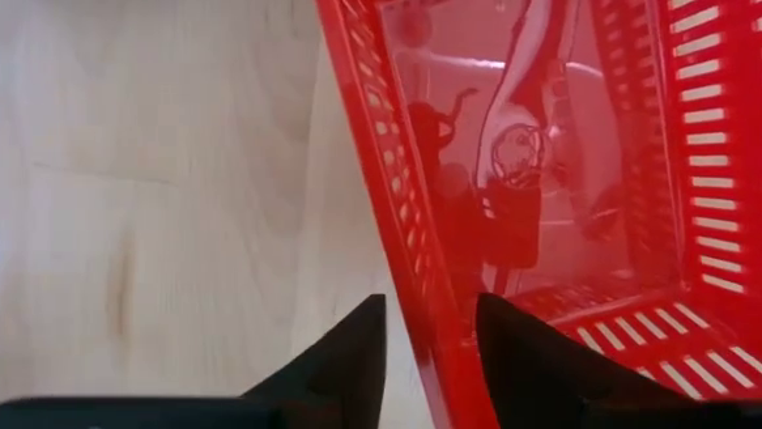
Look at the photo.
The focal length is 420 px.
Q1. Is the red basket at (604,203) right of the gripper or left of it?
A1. Right

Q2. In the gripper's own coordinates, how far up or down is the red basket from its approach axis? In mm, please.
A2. 18 millimetres up

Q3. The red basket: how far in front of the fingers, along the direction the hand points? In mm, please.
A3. 39 millimetres

